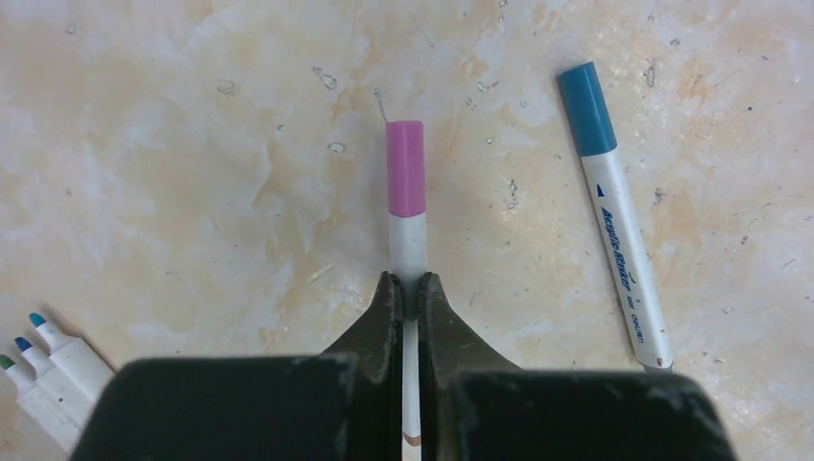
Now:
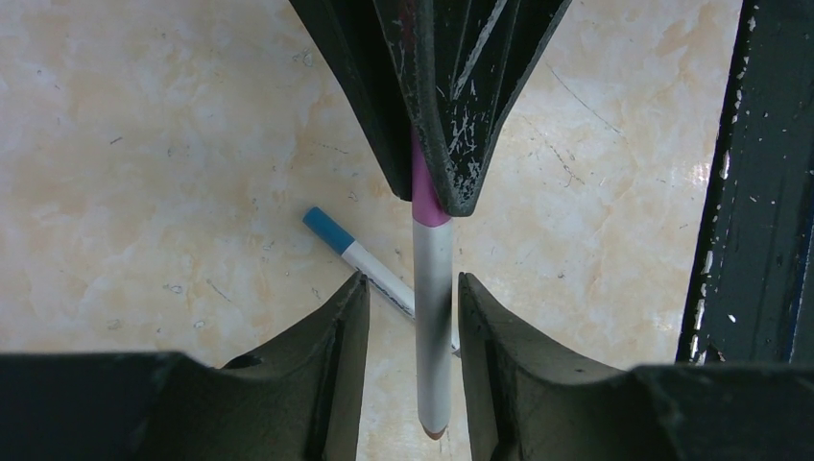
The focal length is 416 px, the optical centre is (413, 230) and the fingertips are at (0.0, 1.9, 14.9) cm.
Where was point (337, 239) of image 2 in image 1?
[588, 131]
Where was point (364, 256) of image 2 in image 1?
[620, 176]
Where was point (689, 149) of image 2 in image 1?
out of view
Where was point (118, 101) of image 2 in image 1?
out of view
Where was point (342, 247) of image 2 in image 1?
[591, 146]
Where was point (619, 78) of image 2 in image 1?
out of view
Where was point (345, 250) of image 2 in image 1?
[597, 154]
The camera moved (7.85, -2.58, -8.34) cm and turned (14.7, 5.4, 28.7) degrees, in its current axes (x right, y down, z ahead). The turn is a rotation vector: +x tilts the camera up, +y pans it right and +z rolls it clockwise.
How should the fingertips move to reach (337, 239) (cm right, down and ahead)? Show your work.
In image 1: (588, 131)
Lens distortion: small
Without the rotation = (588, 131) rotated by (-14.7, -5.4, -28.7) degrees = (500, 180)
Disparity in x = 500 - 337 = 163 px
Pixels from centre = 500 - 413 = 87 px
Depth = (focal length * move right - pixels from centre * move ahead) / disparity = (416 * 7.85 - 87 * (-8.34)) / 163 = (3265.6 - (-725.58)) / 163 = 3991.18 / 163 = 24.5 cm
Right of the camera = (x - centre x) * depth / focal length = (337 - 413) * 24.5 / 416 = -4.5 cm
Down from the camera = (y - centre y) * depth / focal length = (239 - 230) * 24.5 / 416 = 0.5 cm
Offset = (right, down, depth) - fingertips = (-4.5, 0.5, 24.5) - (0.0, 1.9, 14.9) = (-4.5, -1.4, 9.6) cm
Between the fingers? no
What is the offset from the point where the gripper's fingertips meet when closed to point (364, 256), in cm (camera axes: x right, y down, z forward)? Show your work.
In image 1: (620, 176)
Lens distortion: small
Without the rotation = (620, 176) rotated by (-14.7, -5.4, -28.7) degrees = (547, 201)
Disparity in x = 547 - 364 = 183 px
Pixels from centre = 547 - 413 = 134 px
Depth = (focal length * move right - pixels from centre * move ahead) / disparity = (416 * 7.85 - 134 * (-8.34)) / 183 = (3265.6 - (-1117.56)) / 183 = 4383.16 / 183 = 24.0 cm
Right of the camera = (x - centre x) * depth / focal length = (364 - 413) * 24.0 / 416 = -2.8 cm
Down from the camera = (y - centre y) * depth / focal length = (256 - 230) * 24.0 / 416 = 1.5 cm
Offset = (right, down, depth) - fingertips = (-2.8, 1.5, 24.0) - (0.0, 1.9, 14.9) = (-2.8, -0.4, 9.1) cm
Between the fingers? no
